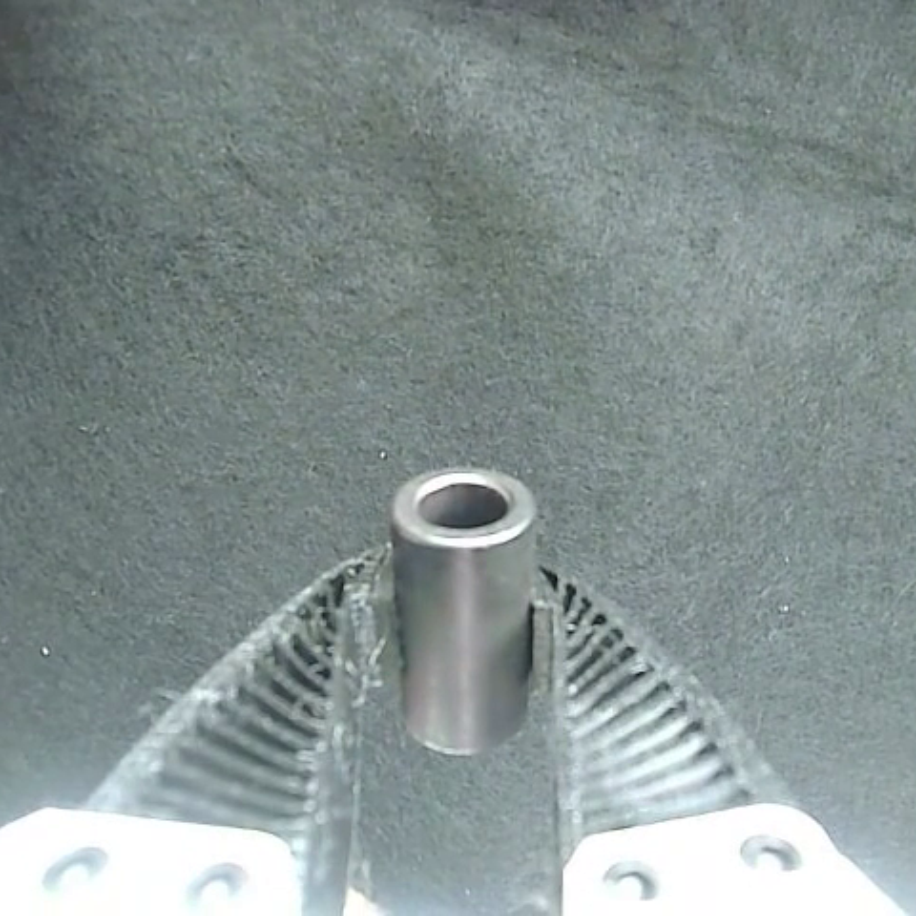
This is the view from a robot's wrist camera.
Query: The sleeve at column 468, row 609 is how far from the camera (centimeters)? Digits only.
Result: 11.3
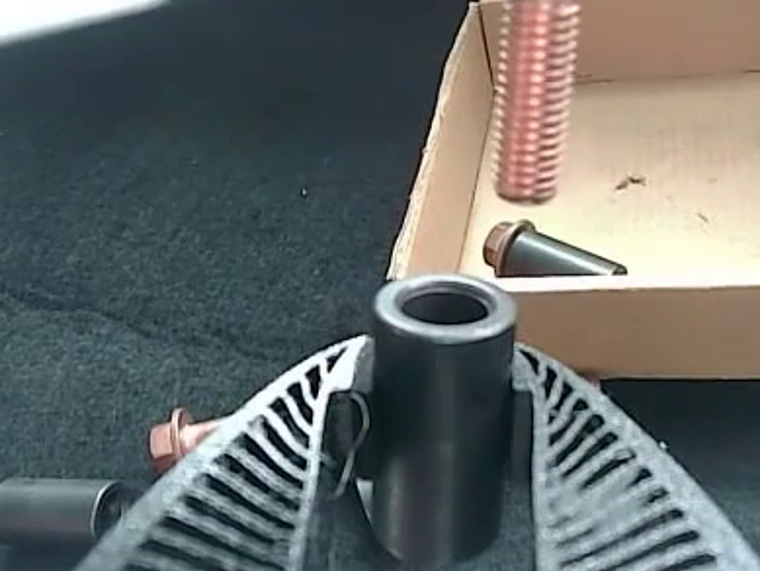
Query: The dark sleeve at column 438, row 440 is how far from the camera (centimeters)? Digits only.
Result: 11.8
